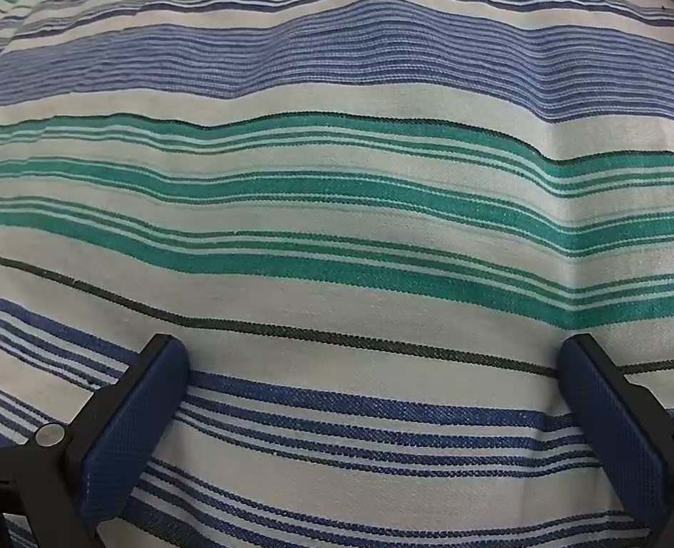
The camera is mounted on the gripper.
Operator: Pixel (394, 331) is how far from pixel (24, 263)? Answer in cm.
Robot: It's about 11.7 cm.
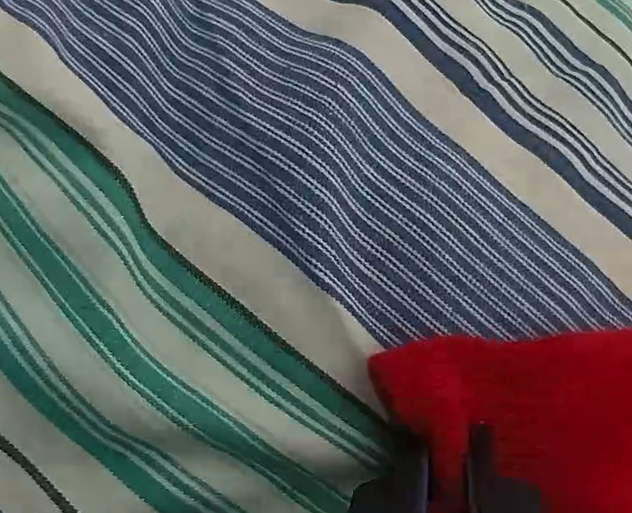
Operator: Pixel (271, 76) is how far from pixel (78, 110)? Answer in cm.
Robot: It's about 4.2 cm.
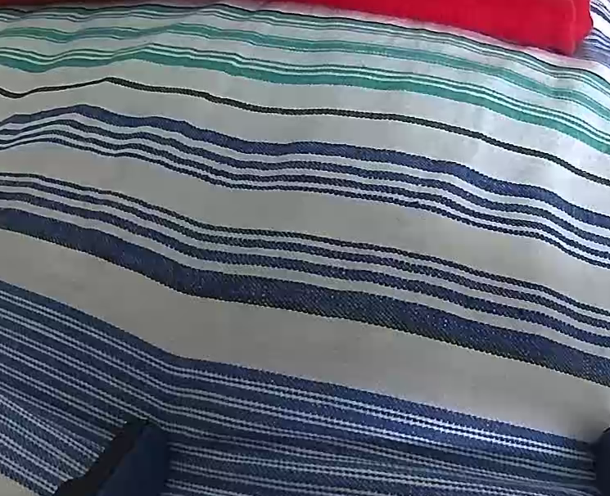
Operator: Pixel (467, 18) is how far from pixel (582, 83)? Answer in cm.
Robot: It's about 5.1 cm.
